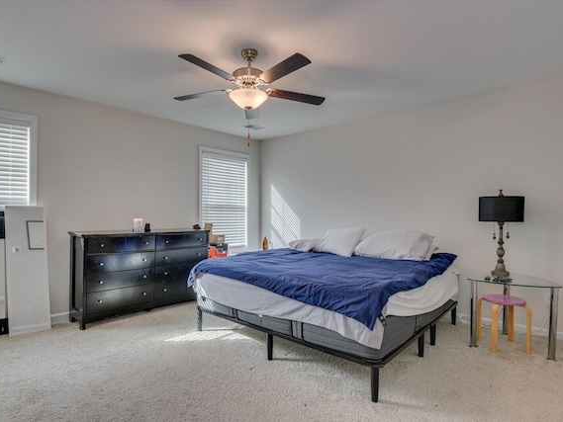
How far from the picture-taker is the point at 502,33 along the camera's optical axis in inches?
98.1

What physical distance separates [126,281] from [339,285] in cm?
269

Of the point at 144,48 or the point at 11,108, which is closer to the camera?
the point at 144,48

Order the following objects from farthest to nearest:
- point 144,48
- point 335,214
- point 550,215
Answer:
point 335,214
point 550,215
point 144,48

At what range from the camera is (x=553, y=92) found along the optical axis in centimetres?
337

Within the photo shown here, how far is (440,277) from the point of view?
3.18m

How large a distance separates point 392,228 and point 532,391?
2384 mm

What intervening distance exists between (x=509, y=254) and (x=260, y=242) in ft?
12.5

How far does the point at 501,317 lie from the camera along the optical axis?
361 centimetres

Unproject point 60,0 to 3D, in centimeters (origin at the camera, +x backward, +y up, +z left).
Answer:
(-208, 135, 141)

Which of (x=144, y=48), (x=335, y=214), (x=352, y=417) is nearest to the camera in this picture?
(x=352, y=417)

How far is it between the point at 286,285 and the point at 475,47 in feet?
8.01

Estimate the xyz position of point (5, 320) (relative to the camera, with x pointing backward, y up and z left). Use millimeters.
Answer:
(-3292, -1115, 2802)

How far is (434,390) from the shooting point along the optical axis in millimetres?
2331

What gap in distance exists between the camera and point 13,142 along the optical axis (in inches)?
139

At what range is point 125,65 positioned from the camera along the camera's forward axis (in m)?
3.01

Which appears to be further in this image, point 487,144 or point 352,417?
point 487,144

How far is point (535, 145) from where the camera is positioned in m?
3.46

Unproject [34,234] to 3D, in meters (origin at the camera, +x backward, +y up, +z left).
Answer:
(-3.48, -0.26, 2.65)

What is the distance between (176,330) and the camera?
3.46 metres

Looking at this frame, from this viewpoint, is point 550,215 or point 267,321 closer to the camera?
point 267,321

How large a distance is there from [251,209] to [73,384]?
13.3ft

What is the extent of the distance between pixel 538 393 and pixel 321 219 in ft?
11.0
